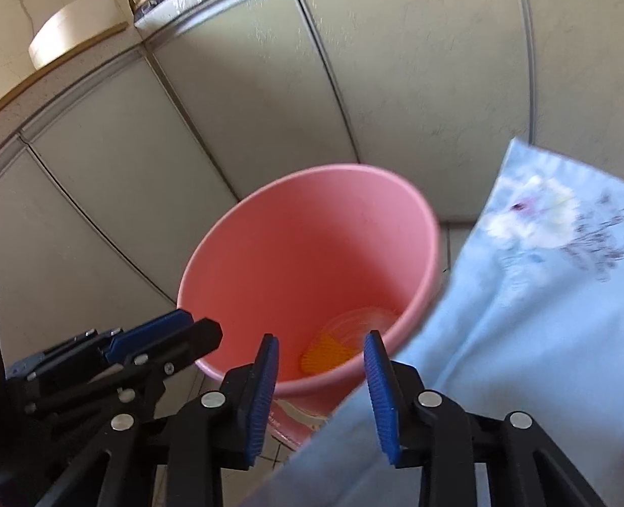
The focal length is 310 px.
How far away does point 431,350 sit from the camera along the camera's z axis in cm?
15.7

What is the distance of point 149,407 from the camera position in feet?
0.320

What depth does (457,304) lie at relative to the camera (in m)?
0.168

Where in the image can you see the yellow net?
(326, 358)

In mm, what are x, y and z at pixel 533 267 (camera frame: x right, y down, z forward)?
(140, 7, 161)

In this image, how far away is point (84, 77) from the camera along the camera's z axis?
1.371 ft

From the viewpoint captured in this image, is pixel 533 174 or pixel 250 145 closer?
pixel 533 174

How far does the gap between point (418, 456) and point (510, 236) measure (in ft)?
0.577

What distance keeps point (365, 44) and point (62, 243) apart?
65.1cm

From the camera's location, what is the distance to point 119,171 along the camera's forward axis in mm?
536

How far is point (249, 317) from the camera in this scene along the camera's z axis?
344mm

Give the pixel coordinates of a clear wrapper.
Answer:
(365, 321)

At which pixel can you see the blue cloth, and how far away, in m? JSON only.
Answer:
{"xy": [546, 333], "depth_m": 0.137}

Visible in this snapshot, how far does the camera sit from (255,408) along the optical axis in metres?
0.075

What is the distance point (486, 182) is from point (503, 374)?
0.607 metres

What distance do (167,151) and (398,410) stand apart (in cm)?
74.4

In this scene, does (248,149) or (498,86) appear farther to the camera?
(248,149)

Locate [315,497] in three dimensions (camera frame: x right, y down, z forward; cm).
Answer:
(0.1, 12.5, 12.3)

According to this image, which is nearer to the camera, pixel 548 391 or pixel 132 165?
pixel 548 391

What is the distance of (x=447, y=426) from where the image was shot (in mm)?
61
